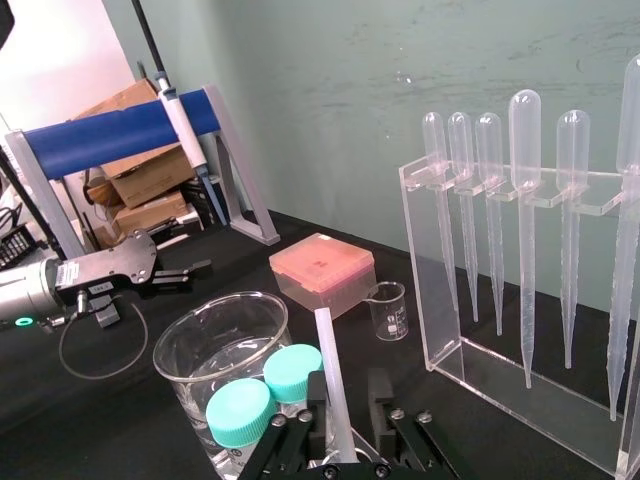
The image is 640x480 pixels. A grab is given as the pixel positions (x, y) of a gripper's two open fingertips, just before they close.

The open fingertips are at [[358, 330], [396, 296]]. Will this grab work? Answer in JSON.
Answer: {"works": true}

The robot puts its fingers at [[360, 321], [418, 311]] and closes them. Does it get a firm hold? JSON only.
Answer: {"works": true}

